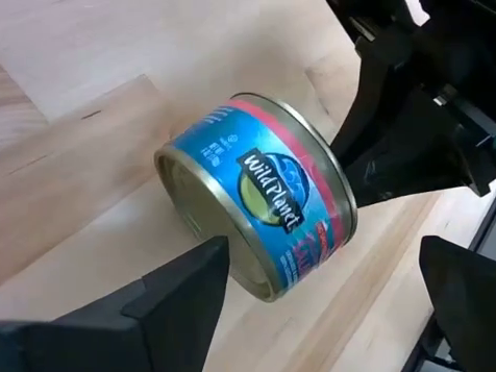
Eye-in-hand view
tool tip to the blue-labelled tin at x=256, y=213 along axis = 0.6cm
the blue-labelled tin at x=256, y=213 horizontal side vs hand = left
